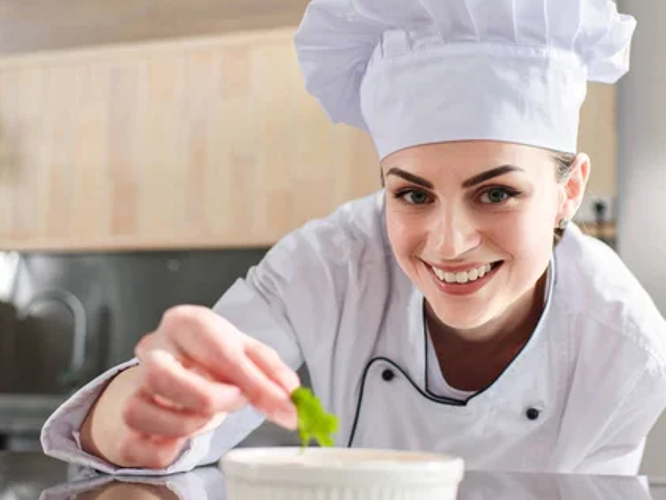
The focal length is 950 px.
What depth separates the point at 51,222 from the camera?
2455mm

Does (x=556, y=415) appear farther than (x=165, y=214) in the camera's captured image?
No

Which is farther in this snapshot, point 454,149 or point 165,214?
point 165,214

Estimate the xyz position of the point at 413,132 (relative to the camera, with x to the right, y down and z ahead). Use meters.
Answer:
(0.08, -0.11, 0.92)

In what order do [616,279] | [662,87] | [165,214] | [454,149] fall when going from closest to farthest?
[454,149]
[616,279]
[662,87]
[165,214]

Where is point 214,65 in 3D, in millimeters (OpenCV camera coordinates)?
(-290, -451, 2337)

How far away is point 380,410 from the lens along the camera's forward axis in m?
1.07

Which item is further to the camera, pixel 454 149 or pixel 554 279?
pixel 554 279

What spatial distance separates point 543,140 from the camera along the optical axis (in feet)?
3.10

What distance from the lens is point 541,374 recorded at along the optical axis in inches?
41.4

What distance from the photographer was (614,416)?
40.4 inches

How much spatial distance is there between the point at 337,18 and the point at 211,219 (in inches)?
55.1

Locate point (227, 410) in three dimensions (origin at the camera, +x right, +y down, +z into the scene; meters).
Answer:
(-0.06, 0.10, 0.58)

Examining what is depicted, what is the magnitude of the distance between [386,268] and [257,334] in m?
0.18

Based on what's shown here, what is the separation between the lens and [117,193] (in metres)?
2.39

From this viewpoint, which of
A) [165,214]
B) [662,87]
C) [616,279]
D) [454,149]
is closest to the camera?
[454,149]

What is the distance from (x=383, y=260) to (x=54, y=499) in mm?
612

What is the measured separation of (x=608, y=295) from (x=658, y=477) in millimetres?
962

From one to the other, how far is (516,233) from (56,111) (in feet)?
5.96

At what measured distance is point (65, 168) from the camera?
2.45m

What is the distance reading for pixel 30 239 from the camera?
2471 millimetres

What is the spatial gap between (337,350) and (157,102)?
142 centimetres

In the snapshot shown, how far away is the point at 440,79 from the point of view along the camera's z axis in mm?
921
